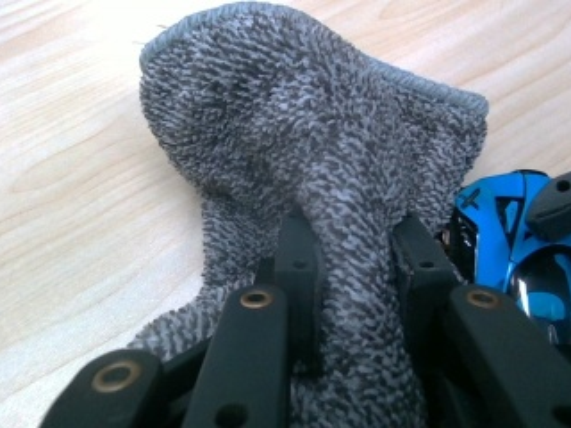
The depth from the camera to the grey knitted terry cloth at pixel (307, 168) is 3.4 inches.
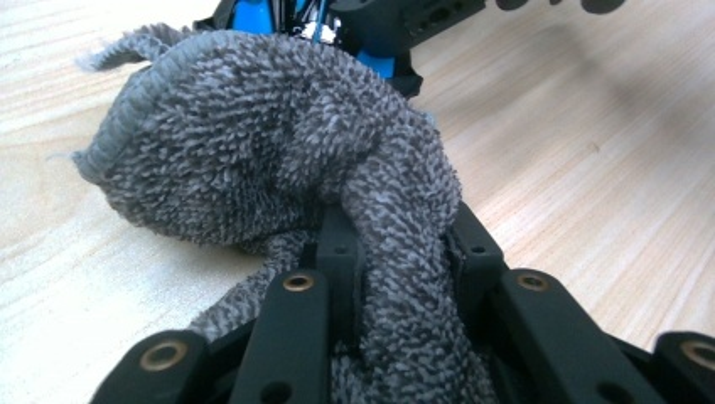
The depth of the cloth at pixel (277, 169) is 3.1 inches.
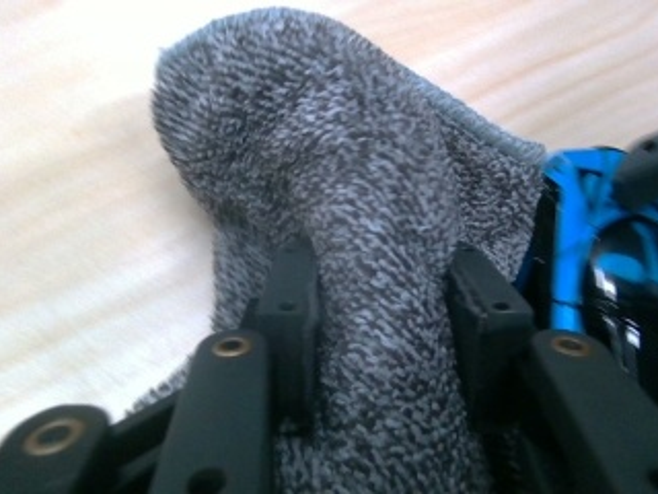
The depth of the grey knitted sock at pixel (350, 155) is 3.3 inches.
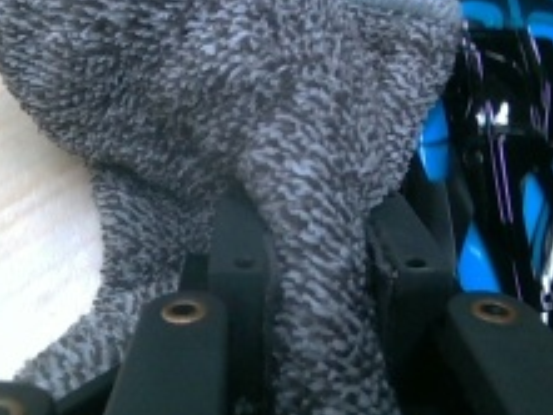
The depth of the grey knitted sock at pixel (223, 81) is 3.3 inches.
